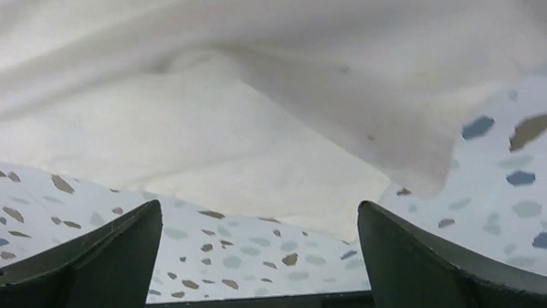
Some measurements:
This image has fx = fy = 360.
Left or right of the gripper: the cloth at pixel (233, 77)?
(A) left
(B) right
(A)

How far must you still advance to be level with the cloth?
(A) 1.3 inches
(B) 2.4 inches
(B)

